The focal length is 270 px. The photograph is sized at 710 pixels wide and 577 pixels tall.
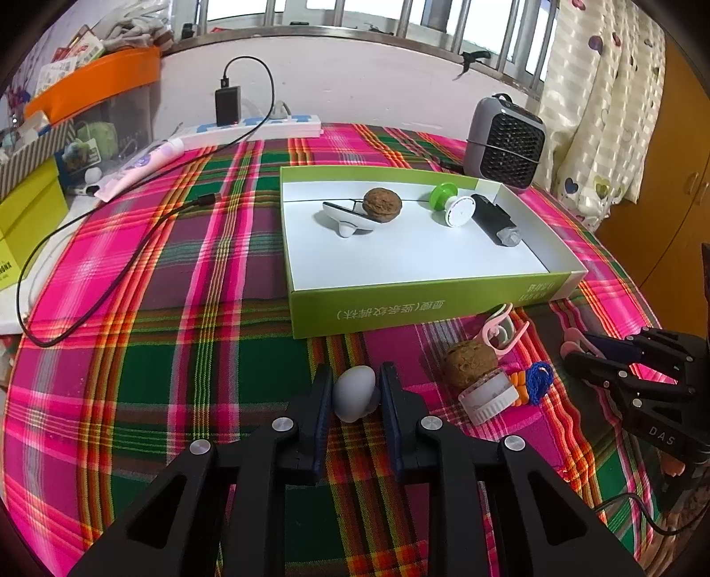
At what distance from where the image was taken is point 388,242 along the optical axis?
0.675ft

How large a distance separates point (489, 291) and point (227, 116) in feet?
1.44

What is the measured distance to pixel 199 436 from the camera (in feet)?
0.33

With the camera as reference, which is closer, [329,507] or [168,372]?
[329,507]

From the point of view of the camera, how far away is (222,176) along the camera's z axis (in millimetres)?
258

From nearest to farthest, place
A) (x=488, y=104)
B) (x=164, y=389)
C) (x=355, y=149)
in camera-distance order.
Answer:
(x=164, y=389) → (x=488, y=104) → (x=355, y=149)

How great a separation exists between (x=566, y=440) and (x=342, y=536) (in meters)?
0.14

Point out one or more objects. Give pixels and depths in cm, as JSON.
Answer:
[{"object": "black charger", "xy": [227, 106], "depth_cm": 31.1}, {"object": "plaid tablecloth", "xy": [178, 355], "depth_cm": 12.4}, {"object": "walnut", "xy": [470, 364], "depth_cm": 11.7}]

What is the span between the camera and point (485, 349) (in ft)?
0.40

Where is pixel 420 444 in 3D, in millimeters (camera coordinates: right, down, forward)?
(19, 42, 72)

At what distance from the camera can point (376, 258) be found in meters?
0.19

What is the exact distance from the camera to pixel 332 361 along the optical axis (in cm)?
13.7

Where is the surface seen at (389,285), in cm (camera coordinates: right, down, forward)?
(1.6, -0.7, 12.4)

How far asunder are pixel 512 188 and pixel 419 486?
0.39m

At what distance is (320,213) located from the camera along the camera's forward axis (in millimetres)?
220

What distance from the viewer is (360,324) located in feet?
0.46

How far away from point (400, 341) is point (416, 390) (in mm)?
30

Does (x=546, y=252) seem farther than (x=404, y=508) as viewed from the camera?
Yes
